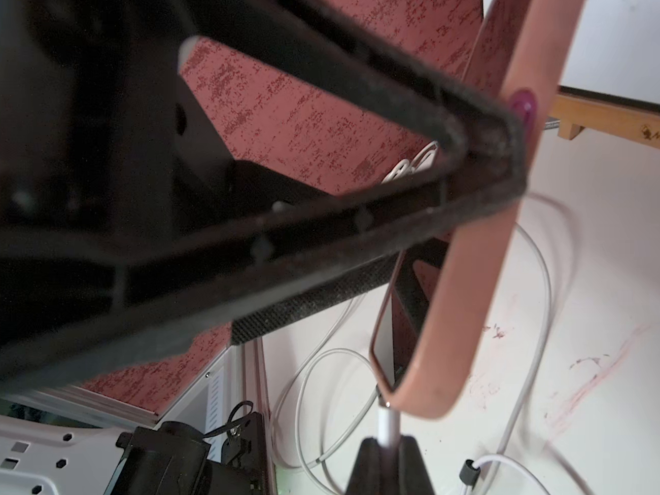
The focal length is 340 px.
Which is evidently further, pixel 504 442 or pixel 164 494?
pixel 164 494

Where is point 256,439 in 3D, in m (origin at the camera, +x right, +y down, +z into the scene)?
(-0.088, 0.223, 0.437)

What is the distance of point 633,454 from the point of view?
0.175 metres

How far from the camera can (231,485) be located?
36.7 cm

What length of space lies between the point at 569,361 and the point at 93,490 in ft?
1.252

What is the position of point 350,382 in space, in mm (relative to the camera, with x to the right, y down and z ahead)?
(25, 144, 386)

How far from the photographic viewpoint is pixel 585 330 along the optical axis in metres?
0.231

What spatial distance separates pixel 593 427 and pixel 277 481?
32.5 cm

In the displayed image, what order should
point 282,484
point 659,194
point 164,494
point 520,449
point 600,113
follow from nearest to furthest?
point 520,449 < point 659,194 < point 600,113 < point 164,494 < point 282,484

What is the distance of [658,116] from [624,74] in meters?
0.056

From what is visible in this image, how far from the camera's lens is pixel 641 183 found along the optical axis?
0.260 meters

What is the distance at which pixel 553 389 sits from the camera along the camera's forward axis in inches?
8.91

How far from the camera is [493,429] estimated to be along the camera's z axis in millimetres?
244

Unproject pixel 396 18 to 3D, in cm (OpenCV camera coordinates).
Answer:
(10.4, -31.8, 51.2)

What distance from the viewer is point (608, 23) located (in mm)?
256

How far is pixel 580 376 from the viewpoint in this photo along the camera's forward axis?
218 mm

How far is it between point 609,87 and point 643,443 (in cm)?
26.8

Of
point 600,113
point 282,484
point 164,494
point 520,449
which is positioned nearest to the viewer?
point 520,449

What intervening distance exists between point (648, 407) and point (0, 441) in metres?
0.456

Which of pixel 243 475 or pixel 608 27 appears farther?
pixel 243 475

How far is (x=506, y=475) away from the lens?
22.1 centimetres

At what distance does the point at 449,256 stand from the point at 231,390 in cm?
57.3

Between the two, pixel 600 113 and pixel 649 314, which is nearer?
pixel 649 314
